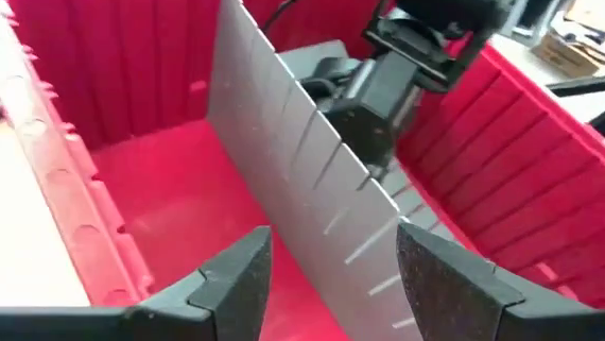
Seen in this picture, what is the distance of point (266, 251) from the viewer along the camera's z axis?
9.2 centimetres

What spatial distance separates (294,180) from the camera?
29.9cm

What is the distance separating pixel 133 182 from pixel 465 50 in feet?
1.061

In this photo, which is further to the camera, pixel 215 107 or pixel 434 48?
pixel 215 107

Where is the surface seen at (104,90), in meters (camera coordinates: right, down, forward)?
(-0.176, -0.071, 0.307)

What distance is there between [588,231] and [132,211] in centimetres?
44.7

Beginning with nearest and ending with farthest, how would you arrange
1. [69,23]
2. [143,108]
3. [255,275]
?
[255,275] < [69,23] < [143,108]

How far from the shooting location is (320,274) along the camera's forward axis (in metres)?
0.323

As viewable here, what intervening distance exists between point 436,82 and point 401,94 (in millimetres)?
34

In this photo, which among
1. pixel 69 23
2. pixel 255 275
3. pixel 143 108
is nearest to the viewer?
pixel 255 275

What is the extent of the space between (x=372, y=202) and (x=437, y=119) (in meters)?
0.230

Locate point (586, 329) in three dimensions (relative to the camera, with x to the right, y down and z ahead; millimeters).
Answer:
(36, 20, 42)

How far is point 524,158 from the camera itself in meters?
0.350

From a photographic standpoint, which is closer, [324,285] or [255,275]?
[255,275]

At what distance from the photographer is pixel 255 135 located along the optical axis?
12.99 inches

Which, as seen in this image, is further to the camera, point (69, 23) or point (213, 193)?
point (213, 193)

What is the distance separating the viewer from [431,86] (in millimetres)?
264

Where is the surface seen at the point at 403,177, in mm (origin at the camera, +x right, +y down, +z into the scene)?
(137, 10, 463)

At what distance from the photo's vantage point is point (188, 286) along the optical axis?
0.065m

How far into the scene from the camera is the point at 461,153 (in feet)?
1.318

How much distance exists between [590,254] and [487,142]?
0.481 ft

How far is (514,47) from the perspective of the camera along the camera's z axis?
9.322 ft
